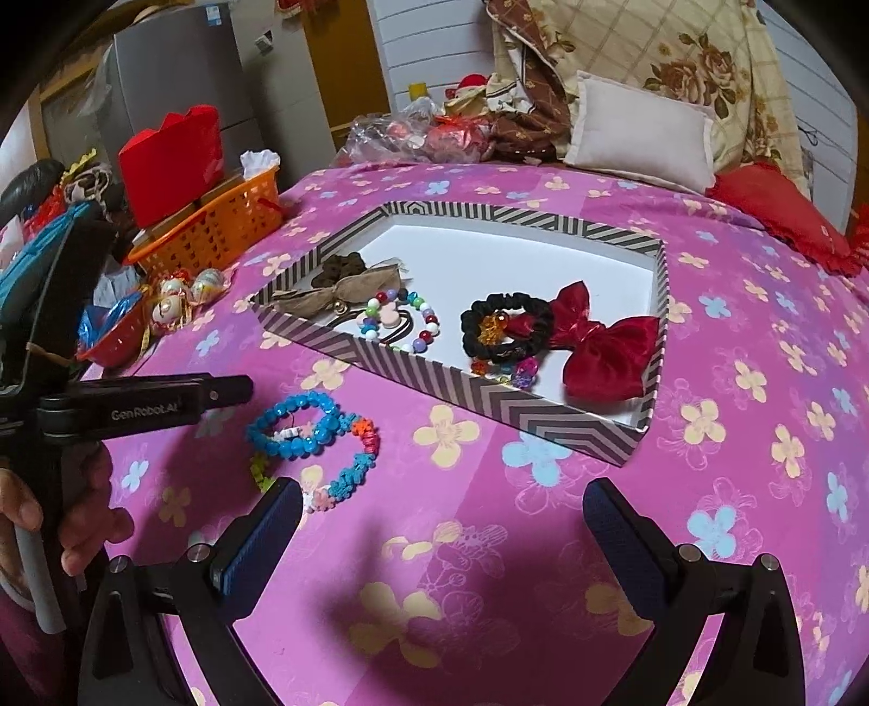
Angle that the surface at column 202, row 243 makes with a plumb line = 10 degrees
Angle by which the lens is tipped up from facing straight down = 47 degrees
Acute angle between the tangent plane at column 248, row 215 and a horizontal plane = 82 degrees
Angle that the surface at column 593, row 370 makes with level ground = 4 degrees
